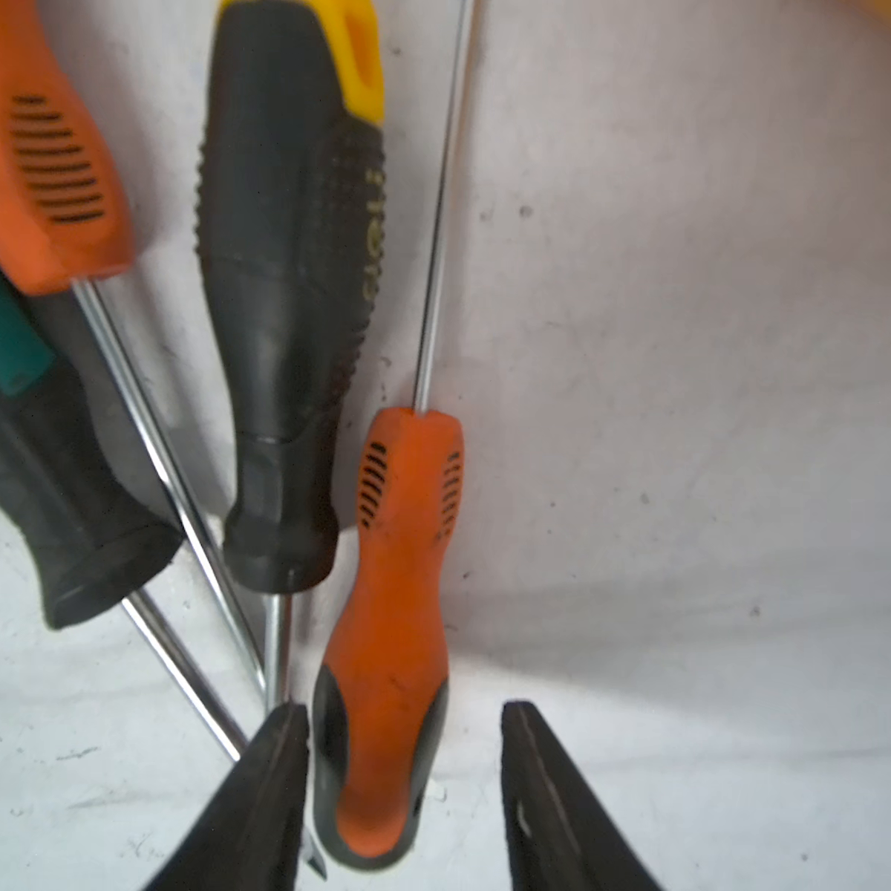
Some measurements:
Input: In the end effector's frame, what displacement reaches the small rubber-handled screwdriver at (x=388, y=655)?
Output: left: 4mm, then up: 19mm, then back: 1mm
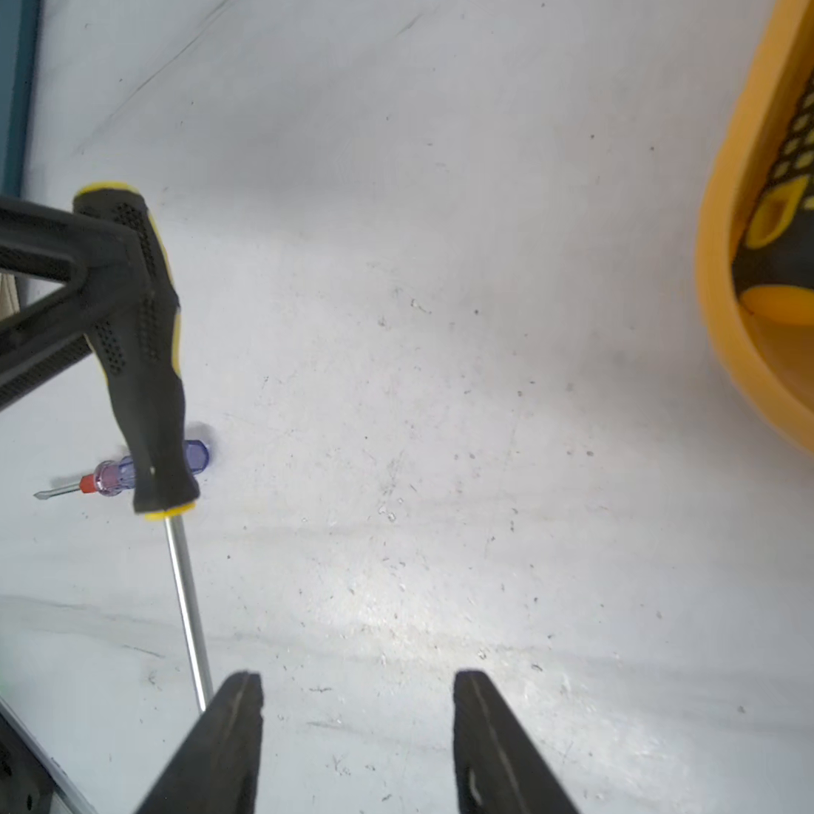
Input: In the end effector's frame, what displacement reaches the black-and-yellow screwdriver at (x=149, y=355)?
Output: left: 51mm, then up: 46mm, then forward: 50mm
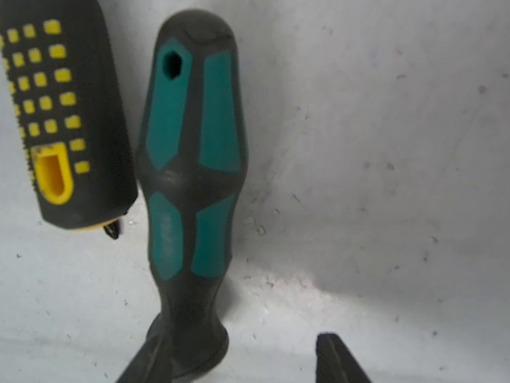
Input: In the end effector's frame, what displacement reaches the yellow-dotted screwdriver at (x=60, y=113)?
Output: left: 48mm, then up: 61mm, then forward: 18mm
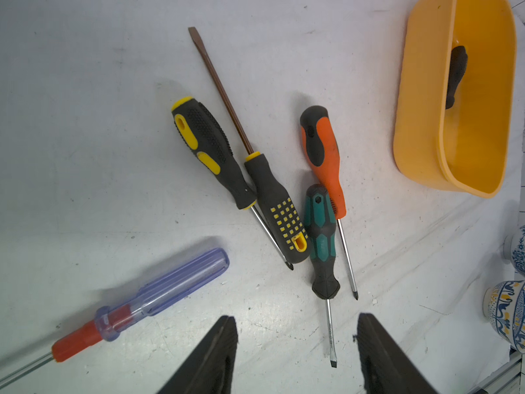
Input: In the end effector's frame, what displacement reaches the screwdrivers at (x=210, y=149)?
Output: left: 52mm, then up: 47mm, then forward: 85mm
